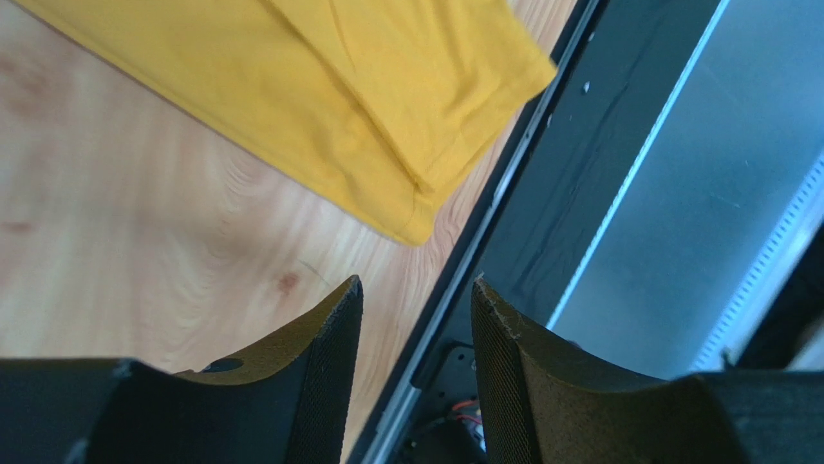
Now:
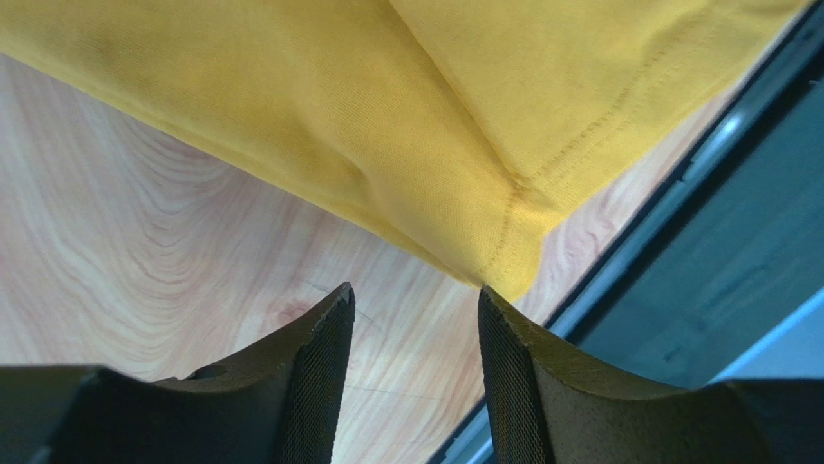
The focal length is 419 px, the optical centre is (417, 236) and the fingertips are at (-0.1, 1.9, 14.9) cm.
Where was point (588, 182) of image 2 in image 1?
[446, 177]
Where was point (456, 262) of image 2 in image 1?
[390, 223]
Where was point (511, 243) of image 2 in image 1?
[417, 214]
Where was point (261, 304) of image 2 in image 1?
[268, 275]
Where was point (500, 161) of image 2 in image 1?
[406, 169]
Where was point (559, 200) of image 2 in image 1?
[435, 187]
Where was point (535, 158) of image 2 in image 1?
[421, 166]
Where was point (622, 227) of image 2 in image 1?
[463, 229]
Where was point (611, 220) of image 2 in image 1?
[456, 224]
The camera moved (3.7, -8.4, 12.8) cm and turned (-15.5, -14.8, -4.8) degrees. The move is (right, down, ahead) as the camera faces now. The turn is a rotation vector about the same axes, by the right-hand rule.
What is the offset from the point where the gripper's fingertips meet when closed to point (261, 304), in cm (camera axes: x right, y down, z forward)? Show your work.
In image 1: (268, 275)
Lens distortion: small
With the camera's turn undone = (268, 275) rotated by (15.5, 14.8, 4.8) degrees = (383, 153)
Shift in y = 153 − 304 = -151 px
Pixels from centre = 153 − 236 = -83 px
Depth = (focal length × move down − pixels from centre × move ahead) / shift = (419 × (-8.4) − (-83) × 12.8) / (-151) = (-3519.6 − (-1062.4)) / (-151) = -2457.2 / (-151) = 16.3 cm
Right of the camera = (x − centre x) × depth / focal length = (261 − 417) × 16.3 / 419 = -6.1 cm
Down from the camera = (y − centre y) × depth / focal length = (304 − 236) × 16.3 / 419 = 2.6 cm
Offset = (right, down, depth) − fingertips = (-6.1, 2.6, 16.3) − (-0.1, 1.9, 14.9) = (-6.0, 0.7, 1.4) cm
Would the fingertips close on that exact spot? no
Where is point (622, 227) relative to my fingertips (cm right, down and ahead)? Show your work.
In image 1: (463, 229)
Lens distortion: small
With the camera's turn undone = (463, 229) rotated by (15.5, 14.8, 4.8) degrees = (589, 117)
Shift in y = 117 − 227 = -110 px
Pixels from centre = 117 − 236 = -119 px
Depth = (focal length × move down − pixels from centre × move ahead) / shift = (419 × (-8.4) − (-119) × 12.8) / (-110) = (-3519.6 − (-1523.2)) / (-110) = -1996.4 / (-110) = 18.1 cm
Right of the camera = (x − centre x) × depth / focal length = (622 − 417) × 18.1 / 419 = 8.9 cm
Down from the camera = (y − centre y) × depth / focal length = (227 − 236) × 18.1 / 419 = -0.4 cm
Offset = (right, down, depth) − fingertips = (8.9, -0.4, 18.1) − (-0.1, 1.9, 14.9) = (9.0, -2.3, 3.2) cm
Would the fingertips close on that exact spot? no
